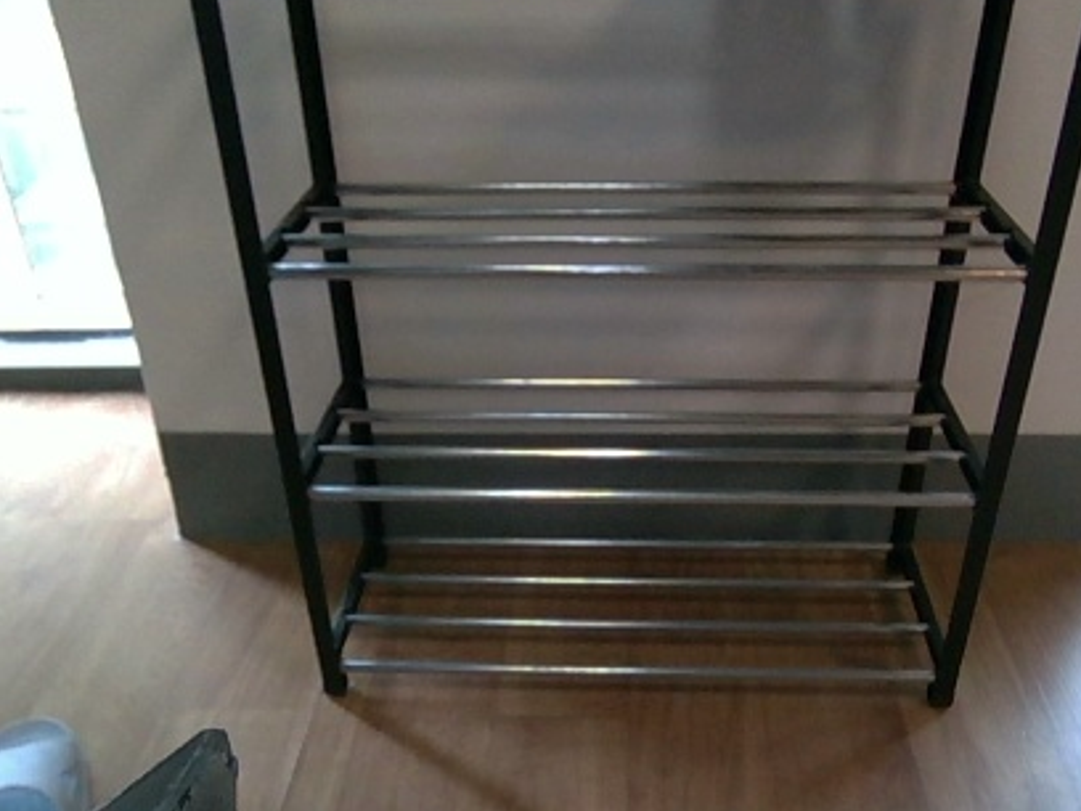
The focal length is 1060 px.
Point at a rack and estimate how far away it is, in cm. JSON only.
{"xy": [608, 579], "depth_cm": 97.8}
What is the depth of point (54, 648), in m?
0.916
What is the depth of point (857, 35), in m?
0.763
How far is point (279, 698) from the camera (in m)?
0.859
